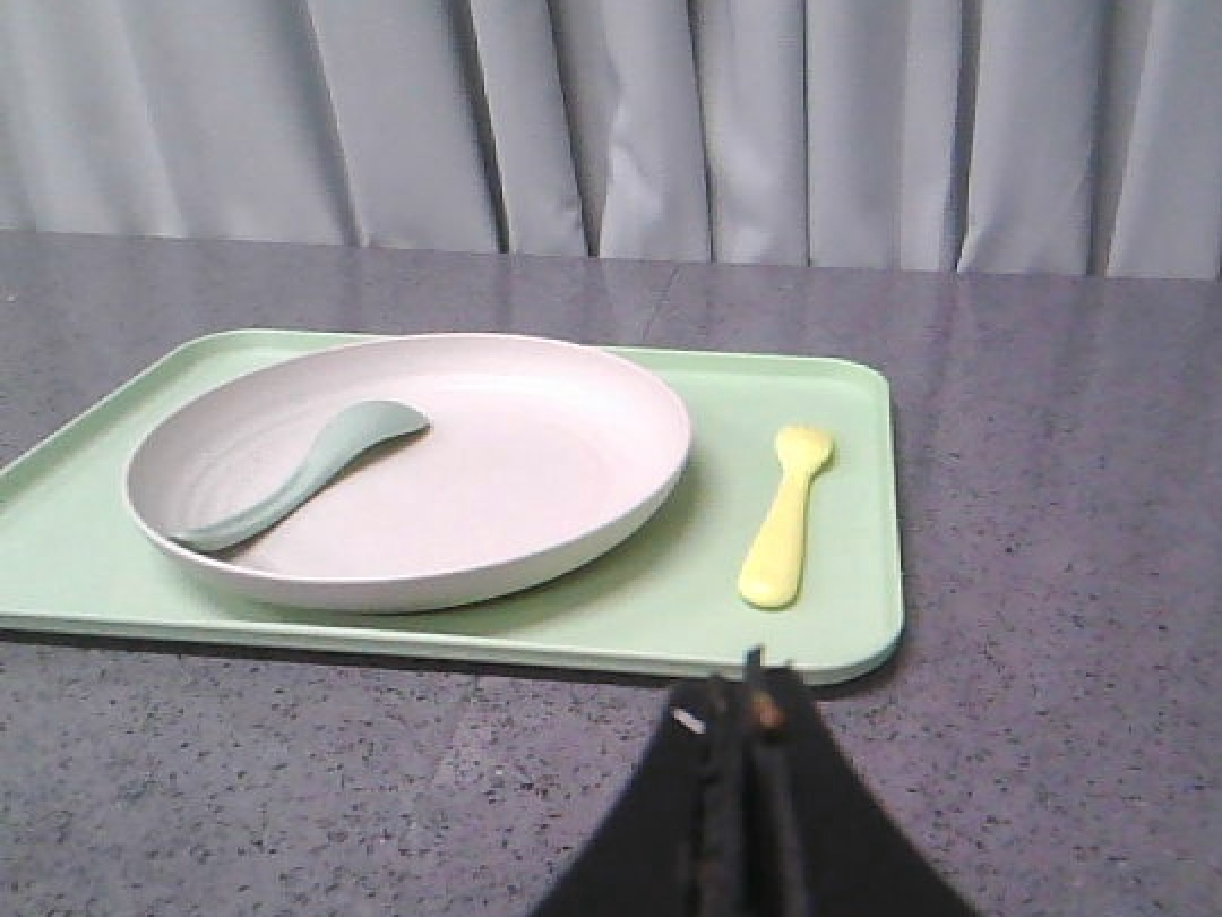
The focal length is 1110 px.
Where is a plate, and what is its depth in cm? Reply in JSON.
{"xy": [551, 451], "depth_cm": 51.4}
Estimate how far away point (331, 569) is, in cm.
42.5
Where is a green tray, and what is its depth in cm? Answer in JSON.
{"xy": [657, 607], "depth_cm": 40.5}
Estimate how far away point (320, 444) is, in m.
0.486
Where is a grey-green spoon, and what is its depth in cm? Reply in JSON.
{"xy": [365, 426], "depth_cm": 49.7}
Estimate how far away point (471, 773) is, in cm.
33.2
